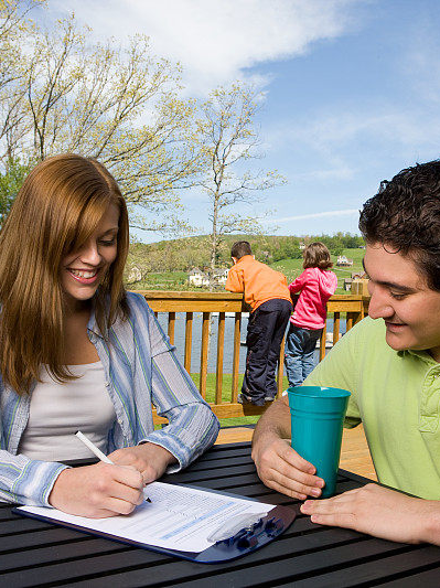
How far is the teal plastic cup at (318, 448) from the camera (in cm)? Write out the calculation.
Opposite edges: (338, 388), (322, 497)
Physical size ≈ 19.7 cm
Size in the image = √((338 − 322)² + (497 − 388)²) = 110 px
Focal length ≈ 580 px
Depth = focal length × physical size ÷ size in the image = 580 × 19.7 ÷ 110 = 103.9 cm
